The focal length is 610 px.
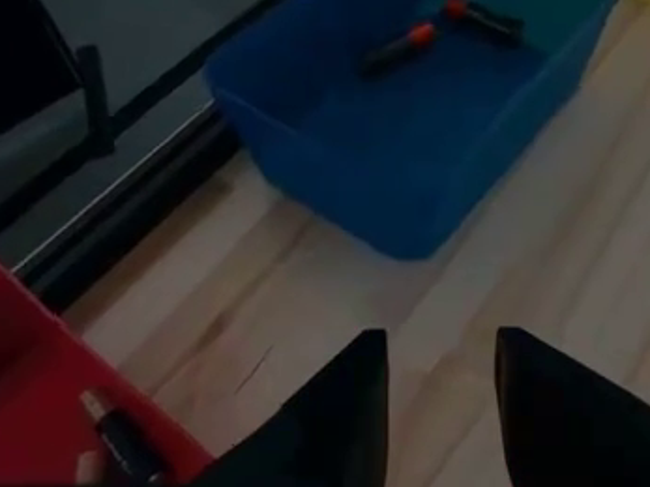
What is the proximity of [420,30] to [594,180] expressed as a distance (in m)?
0.136

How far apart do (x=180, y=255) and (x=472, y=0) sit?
0.216 meters

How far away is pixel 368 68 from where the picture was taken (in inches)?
13.81

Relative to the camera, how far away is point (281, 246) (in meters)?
0.292

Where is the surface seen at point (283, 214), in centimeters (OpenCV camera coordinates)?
(-1.9, -1.4, 30.2)

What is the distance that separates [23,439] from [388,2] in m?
0.283

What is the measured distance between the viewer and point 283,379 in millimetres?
253

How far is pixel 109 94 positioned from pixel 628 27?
1536 millimetres

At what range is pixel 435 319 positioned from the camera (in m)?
0.258

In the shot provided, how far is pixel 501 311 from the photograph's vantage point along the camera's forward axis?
0.256m

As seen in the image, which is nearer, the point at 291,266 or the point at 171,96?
the point at 291,266

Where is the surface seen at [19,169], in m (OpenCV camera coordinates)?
(-0.740, -0.181, 1.564)

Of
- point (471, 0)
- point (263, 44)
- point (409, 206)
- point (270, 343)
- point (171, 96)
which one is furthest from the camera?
point (171, 96)

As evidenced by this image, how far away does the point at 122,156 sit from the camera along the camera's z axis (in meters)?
1.507

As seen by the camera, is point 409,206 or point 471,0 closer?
point 409,206

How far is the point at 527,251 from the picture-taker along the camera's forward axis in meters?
0.270

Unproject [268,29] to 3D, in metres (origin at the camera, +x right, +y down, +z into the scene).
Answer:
(-0.026, -0.101, 0.292)

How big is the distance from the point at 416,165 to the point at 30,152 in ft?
4.967

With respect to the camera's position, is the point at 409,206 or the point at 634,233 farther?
the point at 634,233

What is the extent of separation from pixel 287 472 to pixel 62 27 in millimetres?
2064

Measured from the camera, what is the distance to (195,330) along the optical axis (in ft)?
0.893

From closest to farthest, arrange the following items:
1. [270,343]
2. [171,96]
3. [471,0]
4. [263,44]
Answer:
1. [270,343]
2. [263,44]
3. [471,0]
4. [171,96]

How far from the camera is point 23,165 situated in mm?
1572
